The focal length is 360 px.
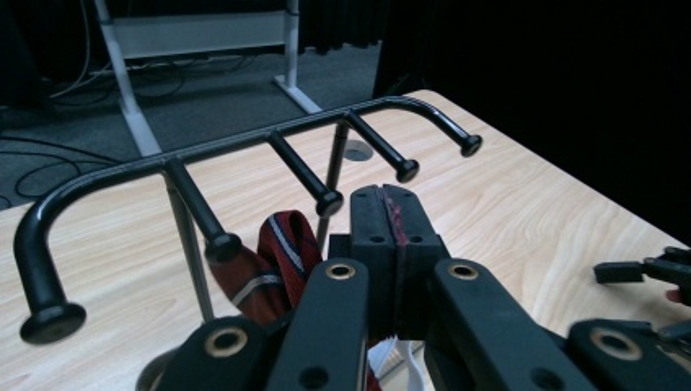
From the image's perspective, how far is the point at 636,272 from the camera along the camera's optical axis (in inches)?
13.71

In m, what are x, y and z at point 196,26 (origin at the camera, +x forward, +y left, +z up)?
(1.413, 0.601, 0.680)

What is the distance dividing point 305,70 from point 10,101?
130.1cm

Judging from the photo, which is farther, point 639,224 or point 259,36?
point 259,36

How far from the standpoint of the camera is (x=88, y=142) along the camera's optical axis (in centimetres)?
134.8

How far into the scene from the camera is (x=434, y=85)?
4.280ft

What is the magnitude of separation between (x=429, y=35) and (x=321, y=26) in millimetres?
1137

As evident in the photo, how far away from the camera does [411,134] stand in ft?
1.742

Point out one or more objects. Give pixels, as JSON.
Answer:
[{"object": "red striped strap", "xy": [281, 245]}]

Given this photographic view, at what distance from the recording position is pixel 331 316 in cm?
6.0

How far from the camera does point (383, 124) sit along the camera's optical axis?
0.540 meters

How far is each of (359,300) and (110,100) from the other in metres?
1.875

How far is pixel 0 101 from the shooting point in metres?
1.243

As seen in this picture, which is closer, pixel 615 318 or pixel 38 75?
pixel 615 318

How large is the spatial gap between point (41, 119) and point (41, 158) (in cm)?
25.5

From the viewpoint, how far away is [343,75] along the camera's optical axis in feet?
6.775

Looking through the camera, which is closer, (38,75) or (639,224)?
(639,224)

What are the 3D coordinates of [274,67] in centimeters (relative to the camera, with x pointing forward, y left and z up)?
(198.2, 40.0, 72.1)
